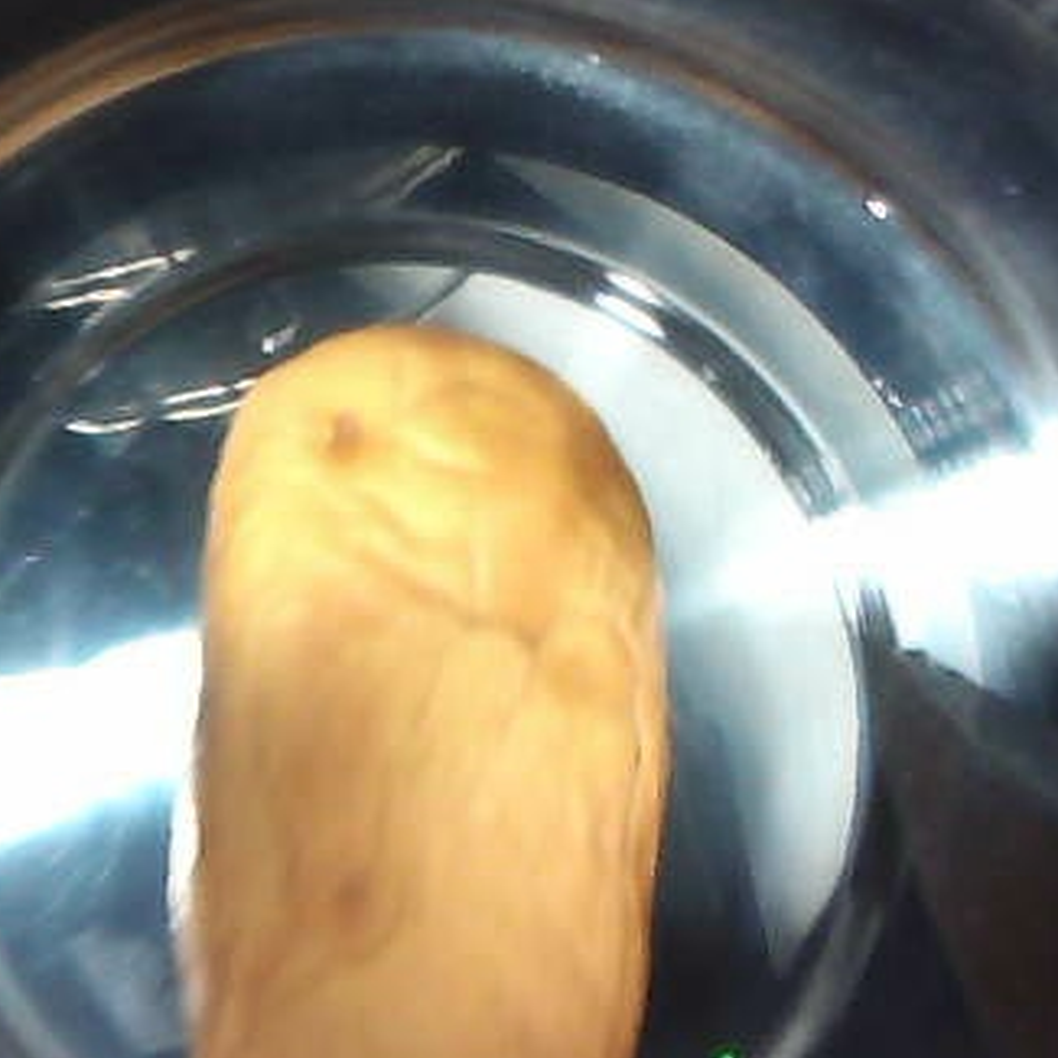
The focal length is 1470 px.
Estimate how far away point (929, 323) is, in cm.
18.2
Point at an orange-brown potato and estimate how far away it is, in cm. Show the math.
Pixel: (424, 743)
Opposite edges: (193, 730), (668, 730)
Size in the image = 668 − 193 = 475 px
Physical size ≈ 4.7 cm
Distance from the camera = focal length × physical size ÷ size in the image = 1470 × 4.7 ÷ 475 = 14.5 cm
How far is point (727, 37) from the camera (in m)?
0.17
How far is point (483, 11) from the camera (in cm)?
18.4
